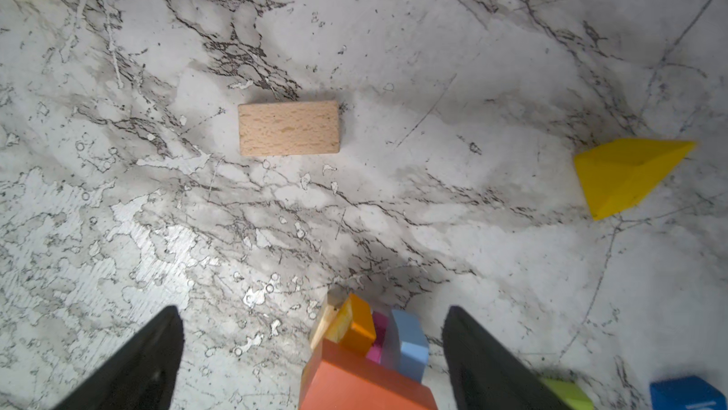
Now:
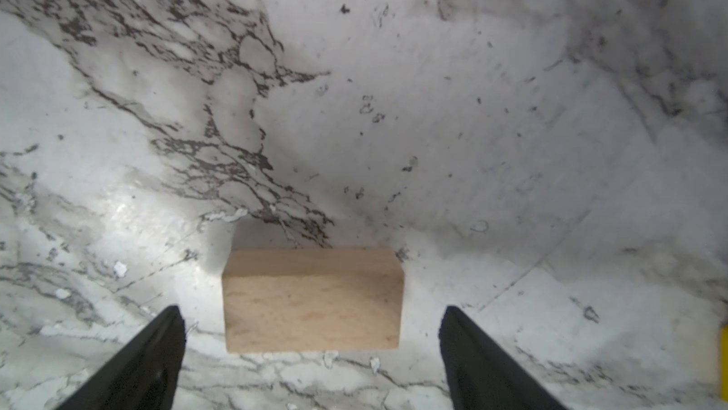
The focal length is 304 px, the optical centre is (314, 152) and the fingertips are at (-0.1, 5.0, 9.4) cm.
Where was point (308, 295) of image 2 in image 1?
[285, 116]
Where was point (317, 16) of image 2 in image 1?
out of view
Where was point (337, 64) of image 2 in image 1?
out of view
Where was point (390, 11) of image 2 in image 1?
out of view
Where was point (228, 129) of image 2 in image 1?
[242, 35]
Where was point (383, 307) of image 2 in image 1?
[327, 122]
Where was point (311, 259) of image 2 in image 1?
[287, 103]
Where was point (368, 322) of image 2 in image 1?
[320, 133]
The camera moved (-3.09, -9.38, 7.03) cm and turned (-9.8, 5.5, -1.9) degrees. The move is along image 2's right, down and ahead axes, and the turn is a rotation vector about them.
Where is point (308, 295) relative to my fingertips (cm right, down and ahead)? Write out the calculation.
Match in image 1: (285, 116)
Lens distortion: small
With the camera's turn undone = (285, 116) rotated by (9.8, -5.5, 1.9) degrees = (256, 59)
Disparity in y = 59 − 295 = -236 px
Pixels from centre = 59 − 152 = -93 px
Depth = (focal length × move down − pixels from centre × move ahead) / disparity = (304 × (-9.38) − (-93) × 7.03) / (-236) = (-2851.52 − (-653.79)) / (-236) = -2197.73 / (-236) = 9.3 cm
Right of the camera ≈ -0.2 cm
Down from the camera ≈ 4.1 cm
From the fingertips = (right, down, depth) − fingertips = (-0.2, 4.1, 9.3) − (-0.1, 5.0, 9.4) = (-0.1, -0.9, -0.1) cm
If I closed now, would that point be between the fingertips? yes
